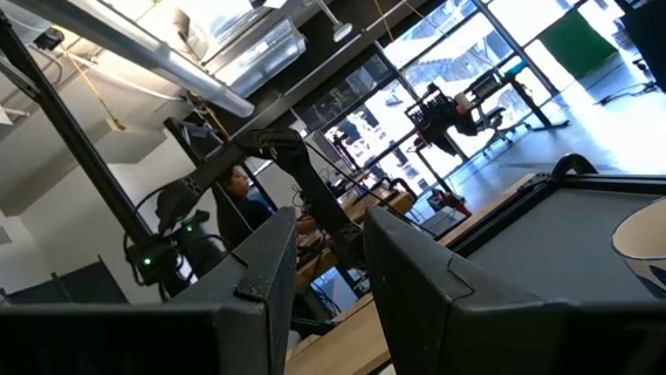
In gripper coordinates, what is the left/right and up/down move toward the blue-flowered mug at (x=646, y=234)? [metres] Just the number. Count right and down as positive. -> (+0.233, +0.085)
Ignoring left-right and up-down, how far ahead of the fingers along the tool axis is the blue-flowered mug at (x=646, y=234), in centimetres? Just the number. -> 14.1
